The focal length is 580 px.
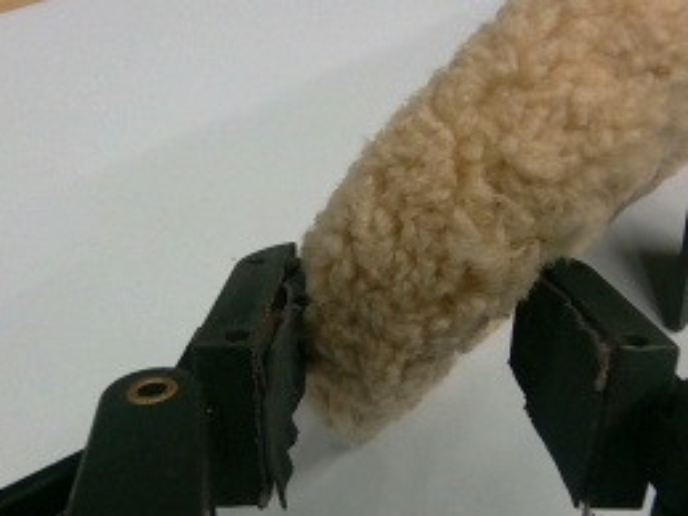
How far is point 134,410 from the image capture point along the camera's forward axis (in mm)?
66

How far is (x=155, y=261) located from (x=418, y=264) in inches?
5.59

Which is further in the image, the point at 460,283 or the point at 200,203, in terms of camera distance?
the point at 200,203

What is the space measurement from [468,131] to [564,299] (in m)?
0.028

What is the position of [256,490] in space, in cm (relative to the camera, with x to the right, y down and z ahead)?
(-1.2, 3.1, 7.6)

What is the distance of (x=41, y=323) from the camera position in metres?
0.181

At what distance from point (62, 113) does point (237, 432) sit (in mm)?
229

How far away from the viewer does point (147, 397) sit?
7.0cm

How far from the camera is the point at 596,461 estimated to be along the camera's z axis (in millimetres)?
74

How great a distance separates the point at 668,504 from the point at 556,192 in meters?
0.045

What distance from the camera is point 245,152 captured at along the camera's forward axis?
242mm

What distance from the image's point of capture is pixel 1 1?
0.337m

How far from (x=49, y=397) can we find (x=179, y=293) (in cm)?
4.9

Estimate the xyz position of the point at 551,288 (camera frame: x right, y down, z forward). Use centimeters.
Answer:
(3.2, 0.5, 8.7)

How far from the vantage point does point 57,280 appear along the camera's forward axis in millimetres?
193

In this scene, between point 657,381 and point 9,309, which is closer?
point 657,381

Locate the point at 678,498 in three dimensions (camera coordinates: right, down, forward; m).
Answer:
(0.040, 0.028, 0.066)

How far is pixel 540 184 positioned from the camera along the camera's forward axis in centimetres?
8.7

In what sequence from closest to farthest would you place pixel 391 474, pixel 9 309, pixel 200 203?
pixel 391 474, pixel 9 309, pixel 200 203

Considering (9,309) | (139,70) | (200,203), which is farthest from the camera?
(139,70)

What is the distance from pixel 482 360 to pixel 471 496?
0.142 ft

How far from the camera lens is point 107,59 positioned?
11.33 inches

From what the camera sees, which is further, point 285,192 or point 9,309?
point 285,192
